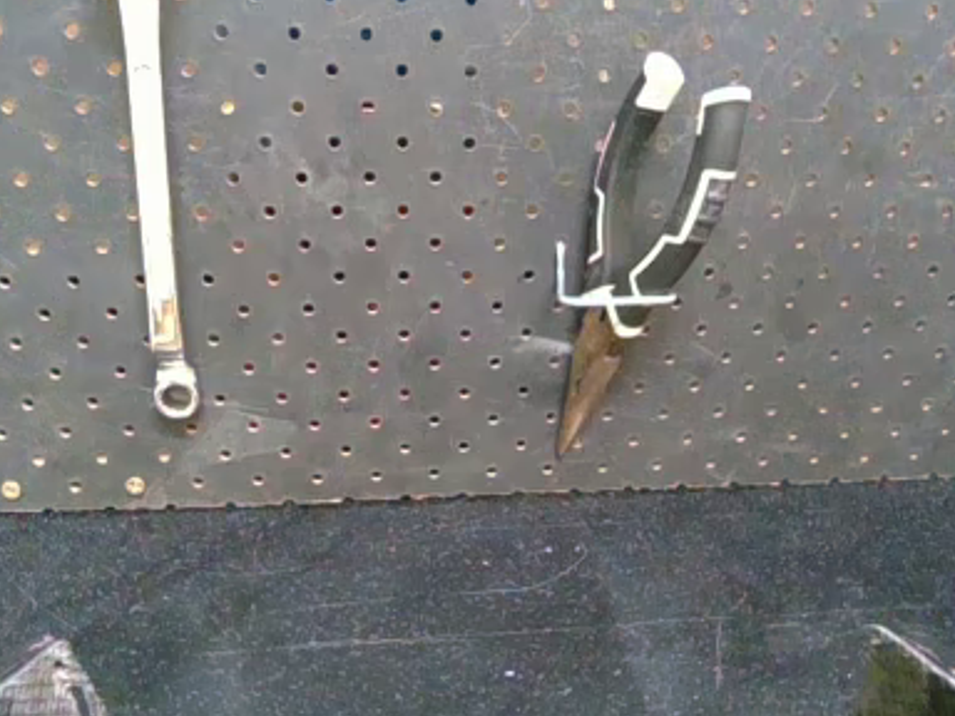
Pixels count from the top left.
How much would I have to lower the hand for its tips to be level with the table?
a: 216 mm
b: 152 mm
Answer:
b: 152 mm
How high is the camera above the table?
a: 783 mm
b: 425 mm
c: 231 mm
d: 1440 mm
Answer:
c: 231 mm
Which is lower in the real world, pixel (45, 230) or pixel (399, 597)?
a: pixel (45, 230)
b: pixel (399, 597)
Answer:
b: pixel (399, 597)
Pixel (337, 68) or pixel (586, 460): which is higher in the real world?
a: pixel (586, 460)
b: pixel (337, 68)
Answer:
b: pixel (337, 68)
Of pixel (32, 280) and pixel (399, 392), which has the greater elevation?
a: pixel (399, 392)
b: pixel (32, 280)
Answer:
b: pixel (32, 280)
